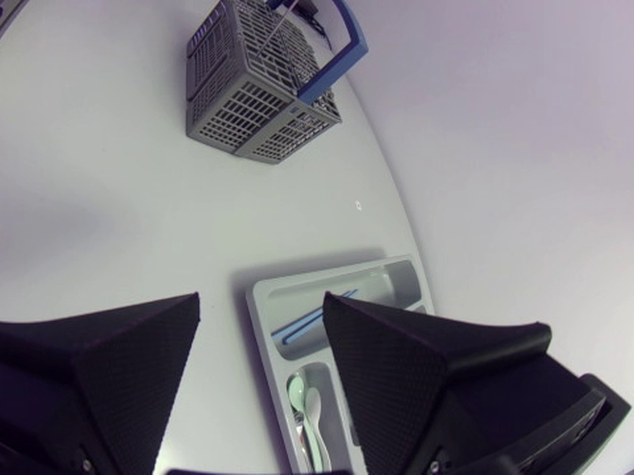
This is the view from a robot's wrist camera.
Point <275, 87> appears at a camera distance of 26.3cm.
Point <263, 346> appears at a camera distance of 25.5cm.
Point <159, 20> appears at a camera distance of 33.4cm.
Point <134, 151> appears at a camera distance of 24.6cm.
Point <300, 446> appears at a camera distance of 23.7cm.
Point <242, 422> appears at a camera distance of 23.6cm.
